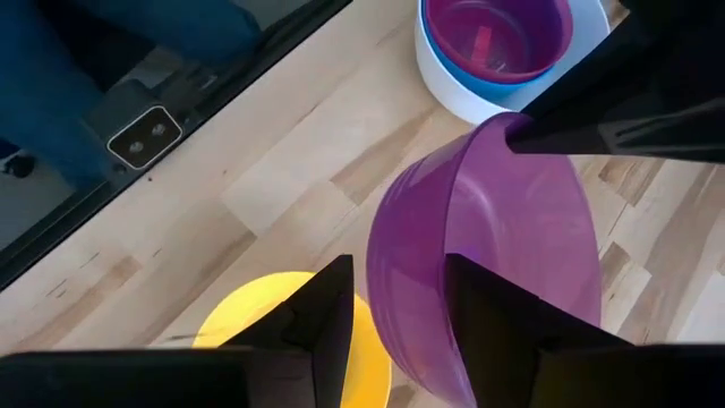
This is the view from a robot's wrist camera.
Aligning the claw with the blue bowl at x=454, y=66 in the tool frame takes 55mm to the right and 57mm up.
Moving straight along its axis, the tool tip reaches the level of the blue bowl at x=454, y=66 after 208mm.
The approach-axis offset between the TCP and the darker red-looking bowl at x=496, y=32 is 276mm.
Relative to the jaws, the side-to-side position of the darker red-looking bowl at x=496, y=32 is 106mm to the right.
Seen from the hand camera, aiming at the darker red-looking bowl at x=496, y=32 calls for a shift up.
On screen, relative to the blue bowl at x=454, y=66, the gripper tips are lower.
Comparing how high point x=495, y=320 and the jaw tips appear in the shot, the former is lower.
